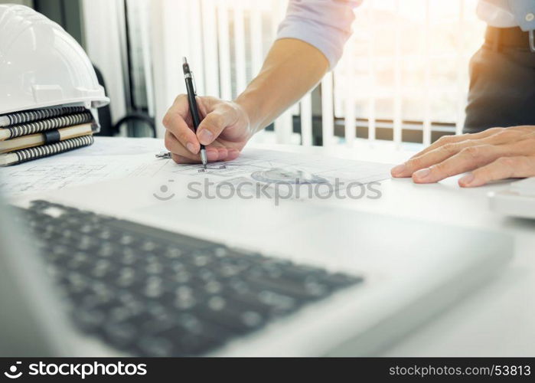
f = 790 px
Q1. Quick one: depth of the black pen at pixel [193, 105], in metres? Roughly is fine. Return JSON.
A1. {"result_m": 0.95}

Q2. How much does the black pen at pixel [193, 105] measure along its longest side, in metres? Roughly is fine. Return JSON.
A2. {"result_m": 0.13}

